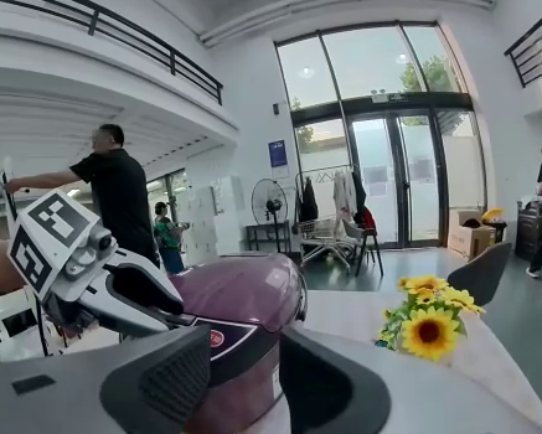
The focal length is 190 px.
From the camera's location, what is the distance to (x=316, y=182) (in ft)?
10.99

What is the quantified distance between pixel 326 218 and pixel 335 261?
715mm

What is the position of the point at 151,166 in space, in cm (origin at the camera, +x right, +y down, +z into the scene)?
(-310.2, -140.4, 434.7)

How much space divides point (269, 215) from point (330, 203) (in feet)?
3.65

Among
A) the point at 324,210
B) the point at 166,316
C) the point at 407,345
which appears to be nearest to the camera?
the point at 166,316

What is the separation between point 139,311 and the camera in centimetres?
15.1

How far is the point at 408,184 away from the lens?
2.98 metres

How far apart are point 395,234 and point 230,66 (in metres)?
4.68

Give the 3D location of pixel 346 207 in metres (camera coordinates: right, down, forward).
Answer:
(1.094, -0.145, 2.677)

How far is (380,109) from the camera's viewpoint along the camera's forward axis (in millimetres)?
2926

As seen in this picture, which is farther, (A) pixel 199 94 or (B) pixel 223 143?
(B) pixel 223 143

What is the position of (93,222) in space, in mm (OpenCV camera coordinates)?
(-201, 1, 160)

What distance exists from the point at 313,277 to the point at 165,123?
328.5cm

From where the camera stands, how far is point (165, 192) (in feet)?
15.12

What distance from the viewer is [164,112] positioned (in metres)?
1.91

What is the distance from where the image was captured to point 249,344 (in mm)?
165

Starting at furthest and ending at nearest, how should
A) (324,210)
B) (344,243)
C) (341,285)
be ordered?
(324,210) → (344,243) → (341,285)

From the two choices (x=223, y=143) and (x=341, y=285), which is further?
(x=223, y=143)

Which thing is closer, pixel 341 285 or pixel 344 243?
pixel 341 285

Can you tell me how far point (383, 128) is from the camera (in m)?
3.00

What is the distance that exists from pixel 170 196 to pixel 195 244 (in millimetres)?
1853

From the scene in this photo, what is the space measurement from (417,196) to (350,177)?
1426mm

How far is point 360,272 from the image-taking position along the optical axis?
248.1 centimetres
